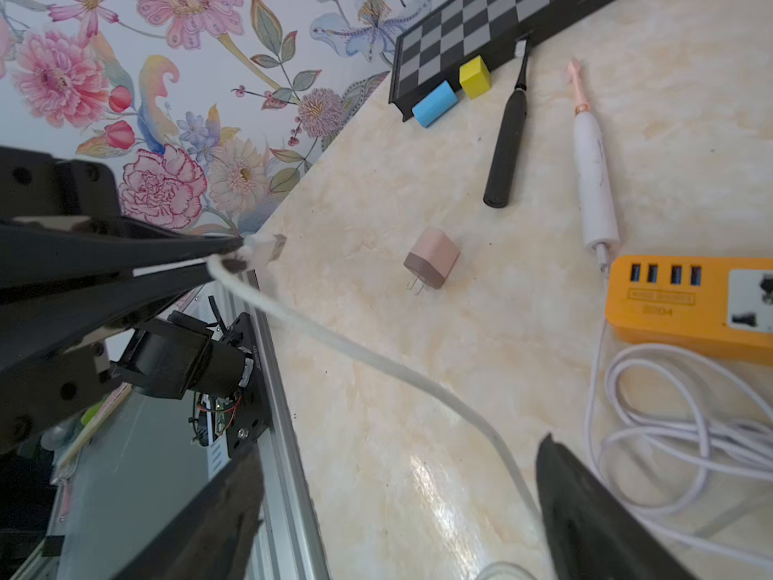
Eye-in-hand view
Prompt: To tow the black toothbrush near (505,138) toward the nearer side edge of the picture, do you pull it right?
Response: Yes.

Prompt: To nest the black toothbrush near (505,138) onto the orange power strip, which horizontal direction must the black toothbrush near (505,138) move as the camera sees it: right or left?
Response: Right.

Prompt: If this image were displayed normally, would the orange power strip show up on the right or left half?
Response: Right.

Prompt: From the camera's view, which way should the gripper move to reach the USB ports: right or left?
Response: Right.

